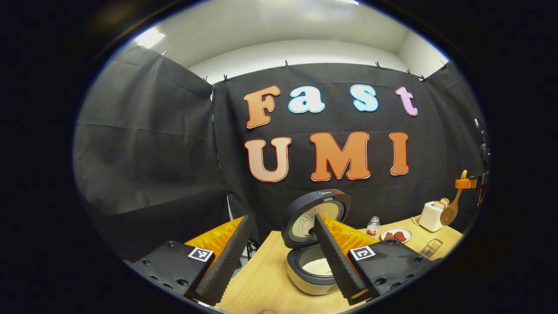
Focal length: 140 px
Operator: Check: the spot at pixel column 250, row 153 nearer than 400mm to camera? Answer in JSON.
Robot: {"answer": false}
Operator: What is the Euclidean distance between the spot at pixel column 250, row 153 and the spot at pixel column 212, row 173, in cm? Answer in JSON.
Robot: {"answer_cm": 32.2}
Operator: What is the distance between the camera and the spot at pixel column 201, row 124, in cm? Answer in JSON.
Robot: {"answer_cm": 86.3}
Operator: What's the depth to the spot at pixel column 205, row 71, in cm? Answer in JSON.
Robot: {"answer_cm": 107.6}
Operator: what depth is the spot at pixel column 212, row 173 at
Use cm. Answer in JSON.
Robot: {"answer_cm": 91.0}
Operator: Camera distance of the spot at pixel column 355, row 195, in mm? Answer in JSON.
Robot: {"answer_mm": 703}
